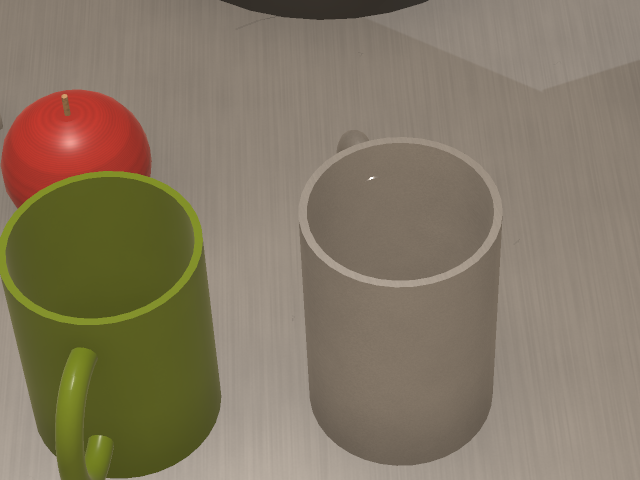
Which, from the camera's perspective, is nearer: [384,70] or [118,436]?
[118,436]

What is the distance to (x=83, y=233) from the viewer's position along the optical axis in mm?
741

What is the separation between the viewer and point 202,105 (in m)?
0.878

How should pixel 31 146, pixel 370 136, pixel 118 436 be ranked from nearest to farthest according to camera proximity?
pixel 118 436
pixel 31 146
pixel 370 136

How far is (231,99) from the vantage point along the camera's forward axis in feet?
2.886

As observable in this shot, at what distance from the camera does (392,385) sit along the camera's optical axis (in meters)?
0.705

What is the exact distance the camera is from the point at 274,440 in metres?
0.752

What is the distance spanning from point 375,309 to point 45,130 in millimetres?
188

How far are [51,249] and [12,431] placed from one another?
77mm

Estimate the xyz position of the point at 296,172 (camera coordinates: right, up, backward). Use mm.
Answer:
(-10, 30, -848)

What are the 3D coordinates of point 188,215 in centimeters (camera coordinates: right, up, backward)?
(-4.8, 0.9, -70.6)

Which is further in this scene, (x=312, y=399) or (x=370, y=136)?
(x=370, y=136)

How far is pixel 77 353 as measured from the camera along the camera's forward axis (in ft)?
2.232

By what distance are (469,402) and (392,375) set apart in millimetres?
43

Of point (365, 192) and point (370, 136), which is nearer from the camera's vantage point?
point (365, 192)

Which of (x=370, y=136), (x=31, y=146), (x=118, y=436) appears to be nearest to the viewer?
(x=118, y=436)

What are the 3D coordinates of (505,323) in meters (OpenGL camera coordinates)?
(0.075, -0.034, -0.787)

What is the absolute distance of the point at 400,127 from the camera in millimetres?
864

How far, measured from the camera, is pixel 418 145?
709 mm

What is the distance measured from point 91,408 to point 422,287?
0.135 meters

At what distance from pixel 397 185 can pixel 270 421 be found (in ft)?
0.356

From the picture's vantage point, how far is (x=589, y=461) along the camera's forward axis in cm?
74.1

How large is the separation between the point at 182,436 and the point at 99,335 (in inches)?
3.03
